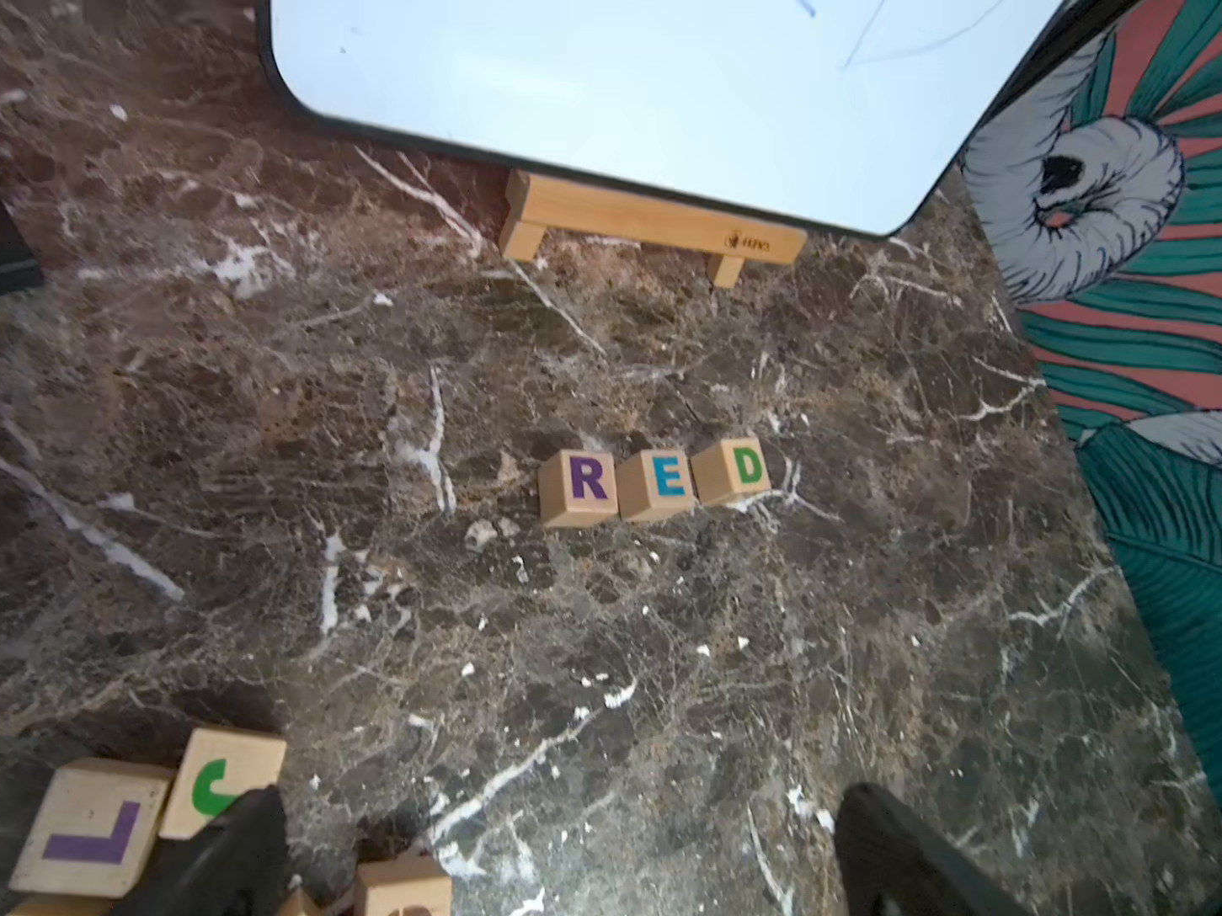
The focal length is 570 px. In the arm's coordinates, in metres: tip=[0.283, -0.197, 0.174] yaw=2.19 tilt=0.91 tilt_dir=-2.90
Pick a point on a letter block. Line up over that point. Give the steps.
Letter block: at (92, 836)
Going straight down, the gripper lands at: (384, 756)
Offset right in the image: about -0.088 m
Offset up in the image: about -0.016 m
Image right, in the arm's axes = (cos(yaw), sin(yaw)) = (cos(2.19), sin(2.19)) = (-0.580, 0.814)
Image up, in the arm's axes = (-sin(yaw), cos(yaw)) = (-0.814, -0.580)
Move = offset right * image right + offset up * image up = -0.088 * (-0.580, 0.814) + (-0.016) * (-0.814, -0.580) = (0.064, -0.062) m
Target = tip + move = (0.283, -0.197) + (0.064, -0.062) = (0.347, -0.259) m
Distance to move = sqrt(0.064^2 + (-0.062)^2) = 0.089 m
Already lined up (within 0.02 m)? 0.089 >= 0.02, so no
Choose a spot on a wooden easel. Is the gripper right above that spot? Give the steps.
Wooden easel: at (546, 201)
Going straight down, the gripper lands at: (384, 756)
Offset right in the image: about 0.045 m
Offset up in the image: about 0.238 m
Image right, in the arm's axes = (cos(yaw), sin(yaw)) = (cos(2.19), sin(2.19)) = (-0.580, 0.814)
Image up, in the arm's axes = (-sin(yaw), cos(yaw)) = (-0.814, -0.580)
Move = offset right * image right + offset up * image up = 0.045 * (-0.580, 0.814) + 0.238 * (-0.814, -0.580) = (-0.220, -0.101) m
Target = tip + move = (0.283, -0.197) + (-0.220, -0.101) = (0.063, -0.298) m
Distance to move = sqrt((-0.220)^2 + (-0.101)^2) = 0.242 m
Lined up (within 0.02 m)? 0.242 >= 0.02, so no
